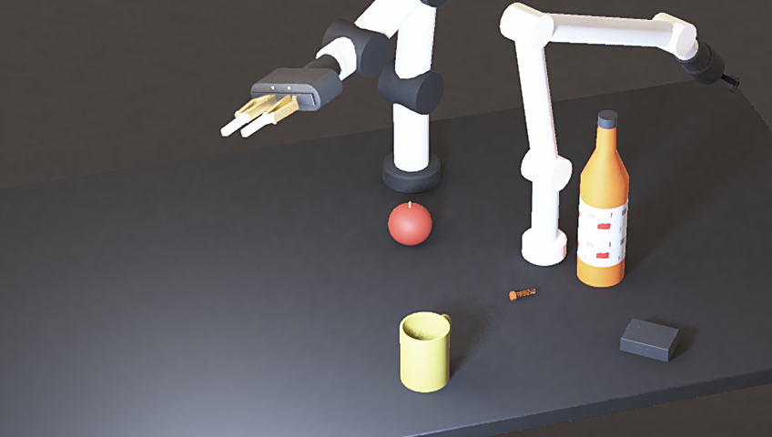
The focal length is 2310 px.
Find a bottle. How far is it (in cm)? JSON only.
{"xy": [603, 209], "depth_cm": 364.0}
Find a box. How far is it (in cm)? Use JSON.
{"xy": [650, 340], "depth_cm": 356.6}
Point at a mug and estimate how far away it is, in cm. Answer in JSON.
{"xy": [425, 351], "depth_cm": 346.4}
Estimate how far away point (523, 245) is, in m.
3.785
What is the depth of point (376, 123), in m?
5.381
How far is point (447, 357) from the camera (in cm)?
349.7
